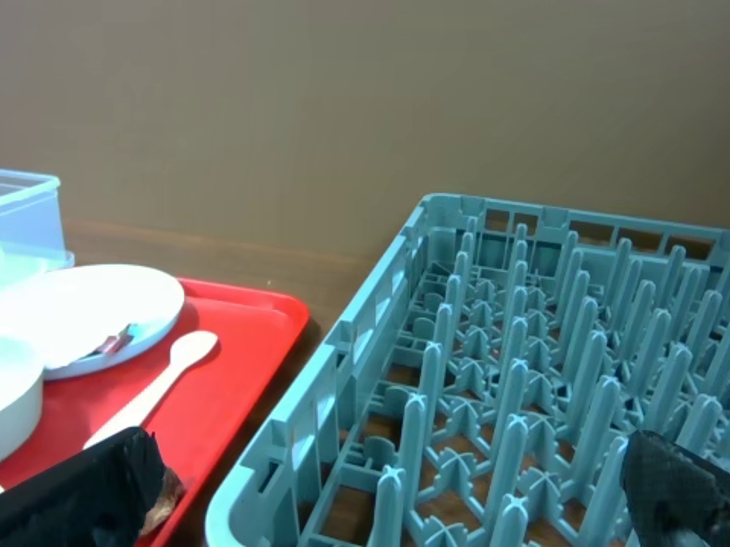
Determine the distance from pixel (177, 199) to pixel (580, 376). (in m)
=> It's about 0.562 meters.
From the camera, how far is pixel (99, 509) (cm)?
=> I'd estimate 7.9 centimeters.
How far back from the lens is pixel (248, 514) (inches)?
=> It's about 7.9 inches away.
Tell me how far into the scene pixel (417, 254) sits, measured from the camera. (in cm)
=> 52.4 centimeters.
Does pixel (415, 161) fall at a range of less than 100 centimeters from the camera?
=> Yes
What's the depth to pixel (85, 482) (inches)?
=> 2.9 inches.
